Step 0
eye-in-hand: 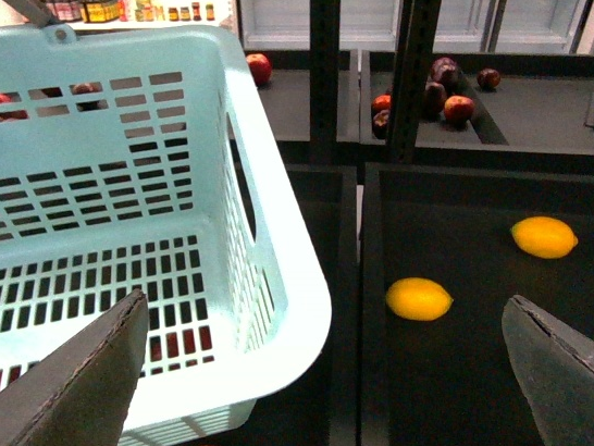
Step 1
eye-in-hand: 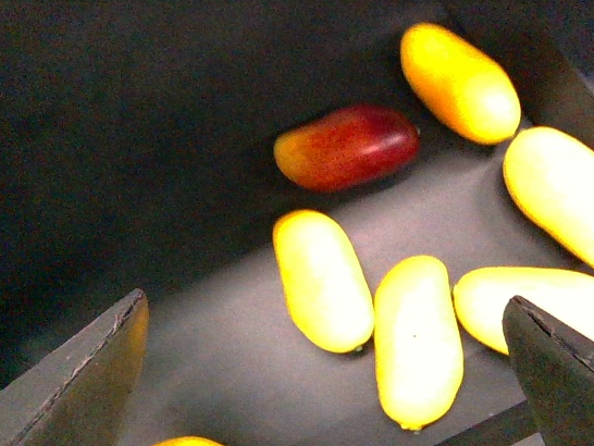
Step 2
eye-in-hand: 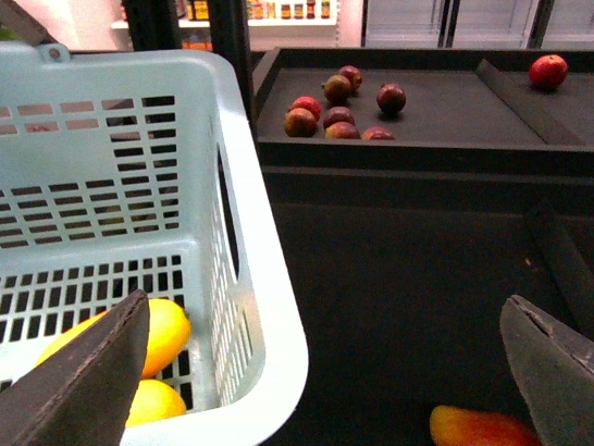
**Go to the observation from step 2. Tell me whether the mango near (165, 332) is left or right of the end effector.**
Left.

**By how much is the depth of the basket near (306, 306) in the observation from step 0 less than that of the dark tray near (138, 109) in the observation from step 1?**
0.266 meters.

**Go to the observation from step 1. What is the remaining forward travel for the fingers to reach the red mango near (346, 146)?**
0.255 meters.

